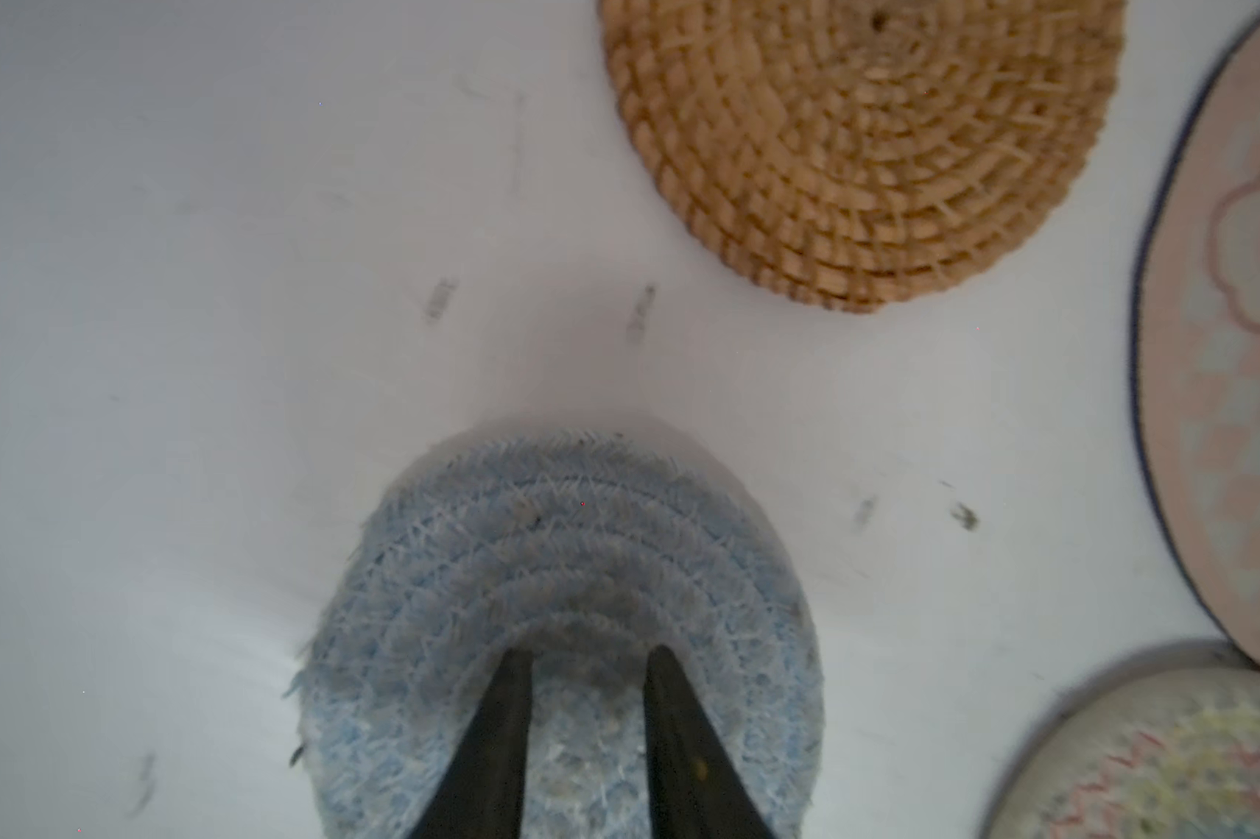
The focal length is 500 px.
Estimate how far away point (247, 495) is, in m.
0.096
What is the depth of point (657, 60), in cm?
9.4
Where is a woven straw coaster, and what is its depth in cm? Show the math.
Position in the image: (863, 110)
Edges: (630, 133), (1096, 133)
Size in pixels = 1096 − 630 = 466 px
True size ≈ 9.8 cm
Depth = focal length × true size ÷ size in pixels = 500 × 9.8 ÷ 466 = 10.5 cm
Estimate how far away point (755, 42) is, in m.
0.095
